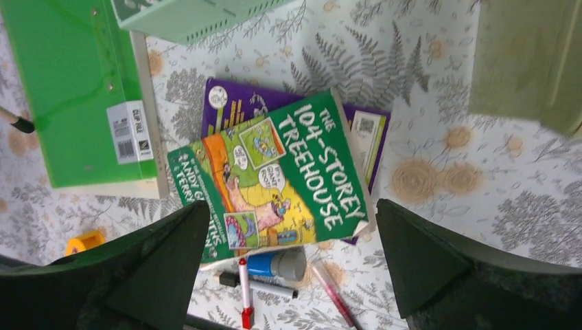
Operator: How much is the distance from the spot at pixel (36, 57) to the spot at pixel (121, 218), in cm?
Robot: My estimate is 25.8cm.
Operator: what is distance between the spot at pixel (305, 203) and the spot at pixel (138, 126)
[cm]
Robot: About 22.4cm.
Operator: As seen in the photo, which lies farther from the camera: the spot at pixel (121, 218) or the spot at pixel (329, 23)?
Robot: the spot at pixel (121, 218)
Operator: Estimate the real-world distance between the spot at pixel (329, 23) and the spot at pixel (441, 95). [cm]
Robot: 12.6cm
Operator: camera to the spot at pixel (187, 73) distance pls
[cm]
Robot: Looks like 35.1cm.
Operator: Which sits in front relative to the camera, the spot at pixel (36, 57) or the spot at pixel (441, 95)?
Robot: The spot at pixel (441, 95), I think.
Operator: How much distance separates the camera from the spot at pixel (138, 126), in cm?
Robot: Roughly 35.1cm.
